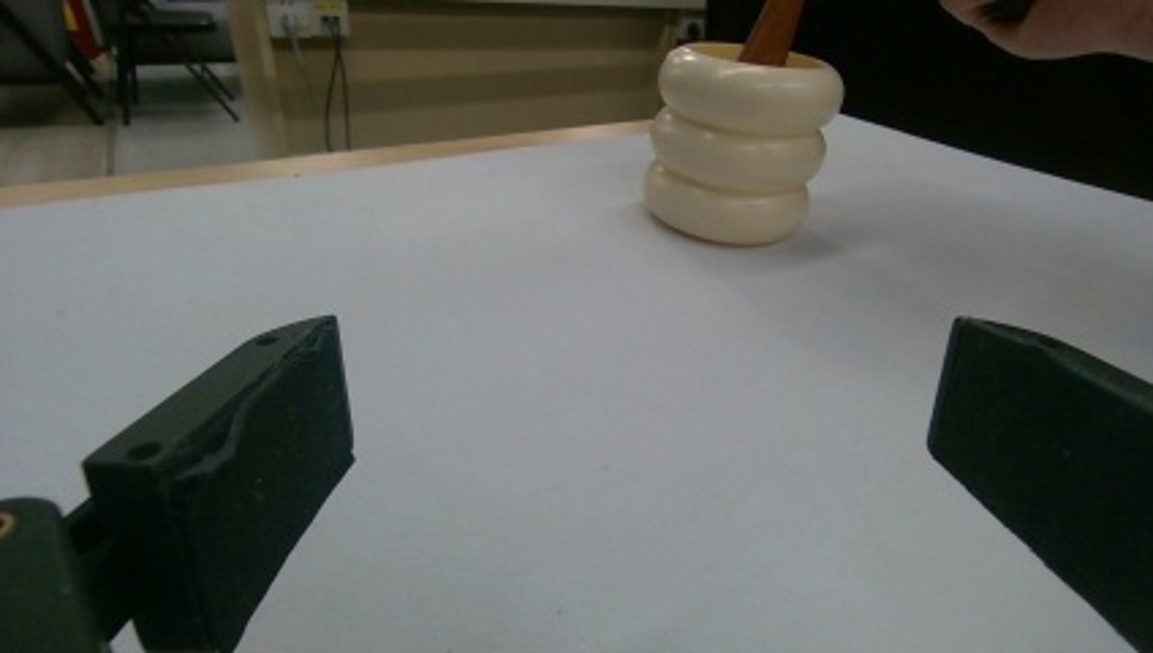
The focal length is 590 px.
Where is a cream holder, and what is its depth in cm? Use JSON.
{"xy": [738, 142], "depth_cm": 32.0}
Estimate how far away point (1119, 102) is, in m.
0.680
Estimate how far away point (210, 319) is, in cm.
25.1
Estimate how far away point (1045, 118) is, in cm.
73.7
